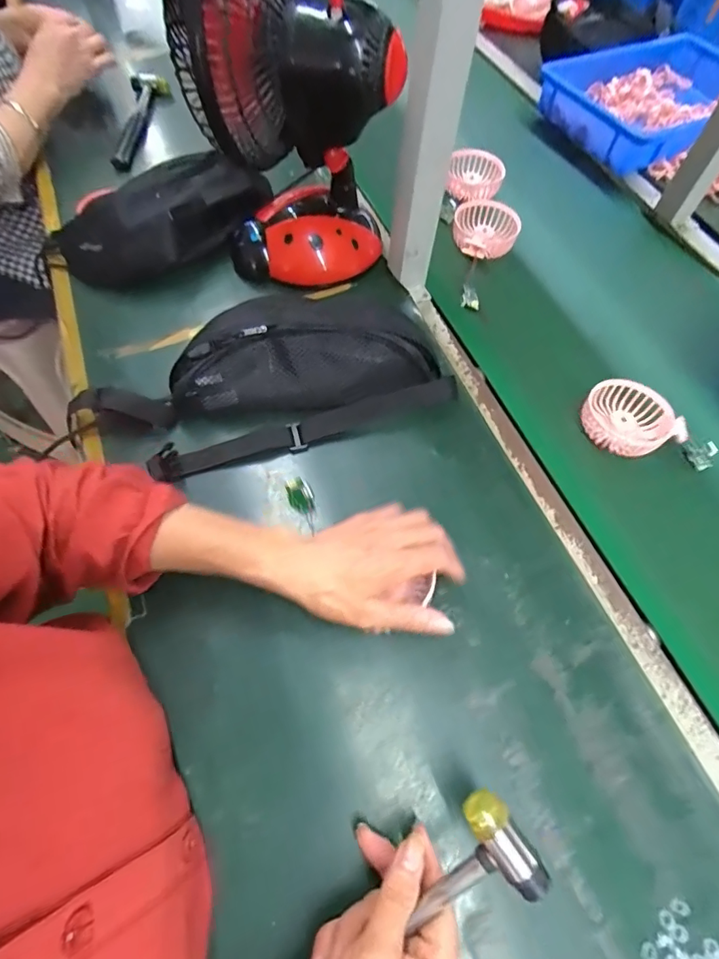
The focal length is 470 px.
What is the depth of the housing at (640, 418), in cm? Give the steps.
Edge pixels: (579, 417), (683, 417)
Real size ≈ 11.4 cm
Size in the image = 683 - 579 = 104 px
Depth = focal length × real size / size in the image = 470 × 11.4 / 104 = 51.5 cm
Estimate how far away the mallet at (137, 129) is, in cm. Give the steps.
Edge pixels: (151, 74), (127, 173)
Real size ≈ 16.3 cm
Size in the image = √((151 - 127)² + (173 - 74)²) = 102 px
Depth = focal length × real size / size in the image = 470 × 16.3 / 102 = 75.1 cm
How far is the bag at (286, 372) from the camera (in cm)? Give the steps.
Edge pixels: (69, 426), (401, 311)
Real size ≈ 36.0 cm
Size in the image = √((401 - 69)² + (426 - 311)²) = 351 px
Depth = focal length × real size / size in the image = 470 × 36.0 / 351 = 48.2 cm
